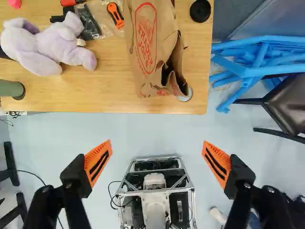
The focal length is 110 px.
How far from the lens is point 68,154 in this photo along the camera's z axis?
4.429 feet

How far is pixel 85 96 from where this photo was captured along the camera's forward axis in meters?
0.549

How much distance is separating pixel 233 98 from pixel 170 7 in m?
1.170

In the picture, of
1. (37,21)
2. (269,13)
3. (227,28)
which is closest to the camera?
(37,21)

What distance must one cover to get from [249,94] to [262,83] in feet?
0.580

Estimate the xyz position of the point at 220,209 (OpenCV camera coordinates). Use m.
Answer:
(0.823, 1.162, 1.427)

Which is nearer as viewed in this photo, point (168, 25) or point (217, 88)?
point (168, 25)

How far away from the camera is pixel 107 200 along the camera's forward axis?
142.2 centimetres

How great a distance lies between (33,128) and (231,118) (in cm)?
231.6

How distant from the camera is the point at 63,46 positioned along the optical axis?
421mm

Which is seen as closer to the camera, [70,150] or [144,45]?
[144,45]

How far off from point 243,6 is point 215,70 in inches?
23.76

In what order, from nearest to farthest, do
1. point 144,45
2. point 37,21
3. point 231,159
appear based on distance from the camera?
1. point 231,159
2. point 144,45
3. point 37,21

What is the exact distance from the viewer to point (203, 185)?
1.387 m

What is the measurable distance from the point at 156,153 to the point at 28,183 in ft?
5.668

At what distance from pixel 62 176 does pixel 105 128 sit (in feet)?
4.315

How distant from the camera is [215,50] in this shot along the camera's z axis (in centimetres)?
105.0

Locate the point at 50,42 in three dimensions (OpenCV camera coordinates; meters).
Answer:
(-0.391, -0.282, 0.404)

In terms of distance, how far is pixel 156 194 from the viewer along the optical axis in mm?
773

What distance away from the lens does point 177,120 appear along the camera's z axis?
129.0cm

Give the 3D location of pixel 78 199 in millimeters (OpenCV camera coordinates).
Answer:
(-65, 66, 92)

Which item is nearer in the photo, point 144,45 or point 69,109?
point 144,45

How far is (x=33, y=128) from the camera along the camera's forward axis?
4.302 ft
